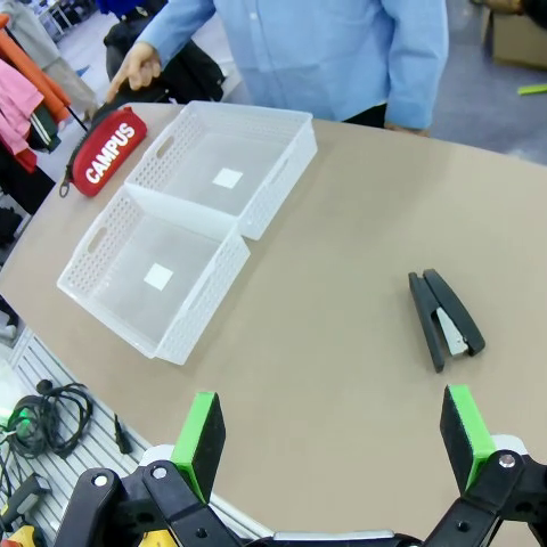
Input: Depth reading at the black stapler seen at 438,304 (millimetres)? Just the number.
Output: 466
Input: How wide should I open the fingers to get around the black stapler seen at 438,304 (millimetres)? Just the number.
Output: 53
